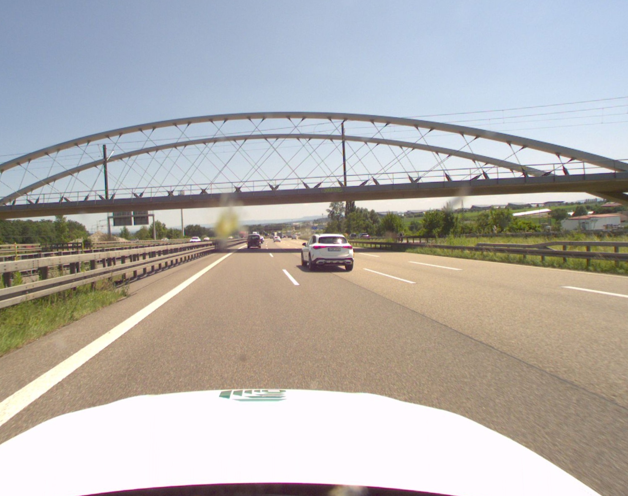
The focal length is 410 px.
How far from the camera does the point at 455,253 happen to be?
97.1ft

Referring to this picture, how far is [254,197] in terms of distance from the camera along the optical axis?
4124 centimetres

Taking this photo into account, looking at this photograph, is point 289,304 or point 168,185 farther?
point 168,185

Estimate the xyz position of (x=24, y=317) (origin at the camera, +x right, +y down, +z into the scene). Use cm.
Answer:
(-463, 111, 590)

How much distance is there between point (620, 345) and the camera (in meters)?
6.32

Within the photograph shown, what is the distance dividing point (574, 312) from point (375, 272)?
9.14 meters

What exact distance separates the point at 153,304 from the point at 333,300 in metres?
4.15

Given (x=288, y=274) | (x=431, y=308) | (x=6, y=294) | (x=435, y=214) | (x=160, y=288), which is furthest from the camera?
(x=435, y=214)

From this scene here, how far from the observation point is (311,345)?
585 cm

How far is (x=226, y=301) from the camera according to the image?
31.0ft

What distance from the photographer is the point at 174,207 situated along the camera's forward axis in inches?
2013

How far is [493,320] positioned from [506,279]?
7.58m

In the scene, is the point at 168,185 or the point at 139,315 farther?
the point at 168,185

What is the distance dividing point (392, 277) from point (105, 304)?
984 centimetres

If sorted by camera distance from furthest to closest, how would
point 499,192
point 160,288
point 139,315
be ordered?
point 499,192, point 160,288, point 139,315

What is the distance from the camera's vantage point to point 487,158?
1953 inches

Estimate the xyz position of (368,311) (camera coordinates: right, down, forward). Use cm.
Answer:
(100, 124, 855)

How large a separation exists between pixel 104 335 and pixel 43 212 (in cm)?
5183

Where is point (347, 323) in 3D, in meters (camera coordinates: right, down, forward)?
(0.51, 1.29, 7.37)

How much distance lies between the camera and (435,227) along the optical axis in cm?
8370

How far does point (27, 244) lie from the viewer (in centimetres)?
3737

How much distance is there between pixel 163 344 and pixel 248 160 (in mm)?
37856

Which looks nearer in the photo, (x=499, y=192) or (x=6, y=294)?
(x=6, y=294)
